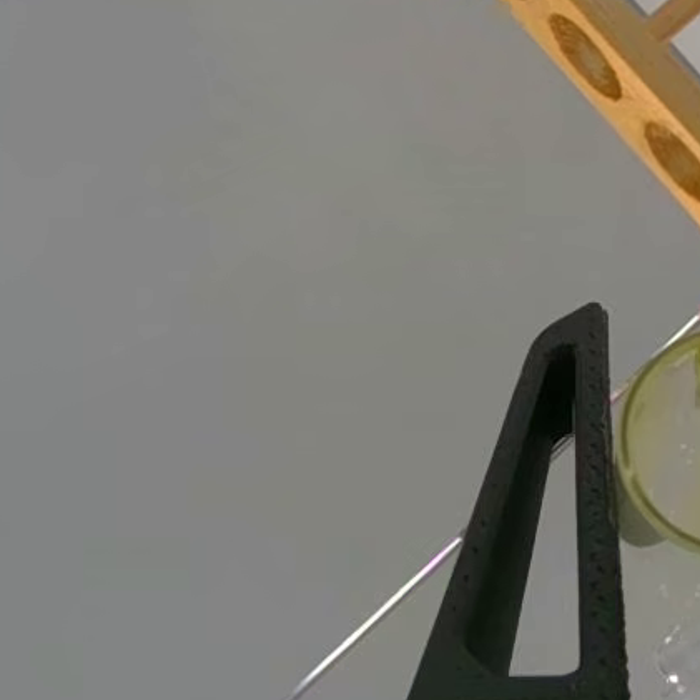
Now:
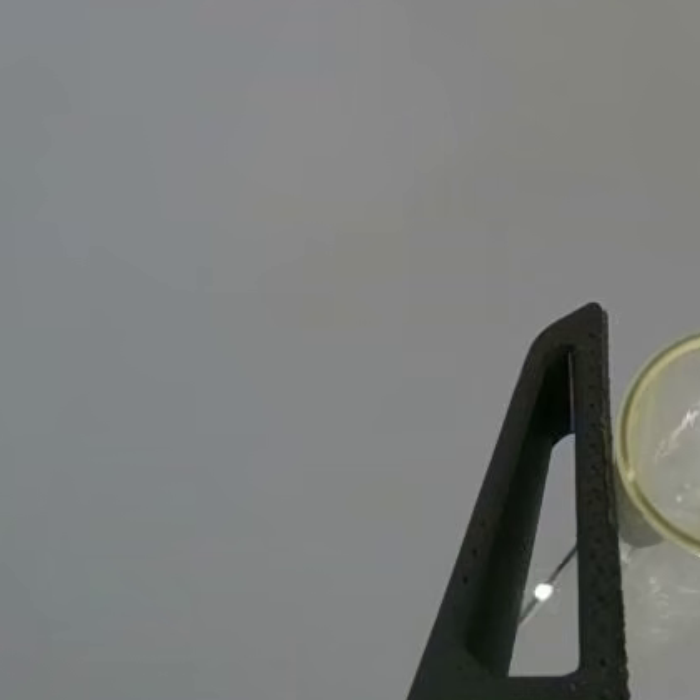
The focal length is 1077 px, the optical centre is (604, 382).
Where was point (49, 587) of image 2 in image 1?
out of view
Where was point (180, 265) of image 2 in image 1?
out of view
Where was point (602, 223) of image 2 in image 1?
[259, 469]
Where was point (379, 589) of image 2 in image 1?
out of view
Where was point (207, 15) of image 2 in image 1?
out of view
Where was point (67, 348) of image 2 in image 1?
out of view
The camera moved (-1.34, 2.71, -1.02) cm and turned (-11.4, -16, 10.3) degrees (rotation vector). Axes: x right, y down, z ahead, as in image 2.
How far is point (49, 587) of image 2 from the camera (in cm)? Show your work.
Same point in image 1: out of view, so can't triangulate
Depth ≈ 51.5 cm
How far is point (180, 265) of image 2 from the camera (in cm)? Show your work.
Same point in image 1: out of view, so can't triangulate
Depth ≈ 47.3 cm
